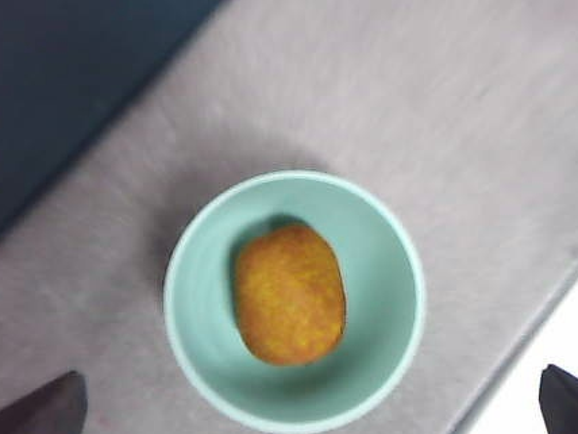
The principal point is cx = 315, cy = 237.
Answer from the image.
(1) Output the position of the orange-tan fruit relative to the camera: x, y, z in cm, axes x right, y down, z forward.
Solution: [-1.3, 2.7, 29.8]
